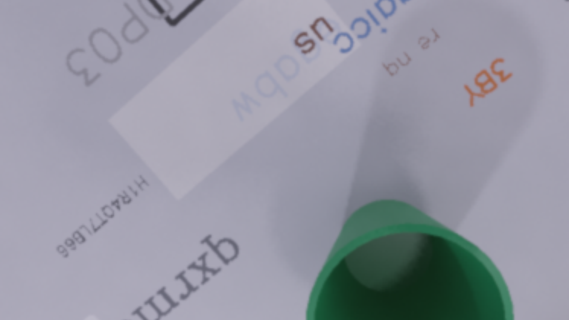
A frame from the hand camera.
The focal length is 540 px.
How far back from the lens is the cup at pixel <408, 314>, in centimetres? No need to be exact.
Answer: The range from the camera to the cup at pixel <408, 314> is 25 centimetres.
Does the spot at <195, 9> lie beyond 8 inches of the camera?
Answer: Yes.
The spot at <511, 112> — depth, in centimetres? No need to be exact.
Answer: In camera coordinates, the spot at <511, 112> has a depth of 26 centimetres.
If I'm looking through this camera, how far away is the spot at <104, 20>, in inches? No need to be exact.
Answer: The range from the camera to the spot at <104, 20> is 11 inches.
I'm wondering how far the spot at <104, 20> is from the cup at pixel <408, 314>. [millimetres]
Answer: The segment joining the cup at pixel <408, 314> and the spot at <104, 20> has a length of 205 millimetres.
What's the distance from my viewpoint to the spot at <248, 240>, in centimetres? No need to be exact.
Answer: Relative to the camera, the spot at <248, 240> sits at a depth of 28 centimetres.
